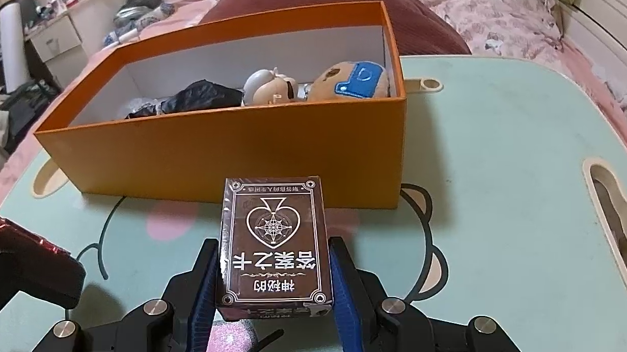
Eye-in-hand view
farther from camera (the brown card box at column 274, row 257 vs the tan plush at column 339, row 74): the tan plush
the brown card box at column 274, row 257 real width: 3.9 centimetres
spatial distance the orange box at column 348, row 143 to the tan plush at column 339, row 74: 8.4 centimetres
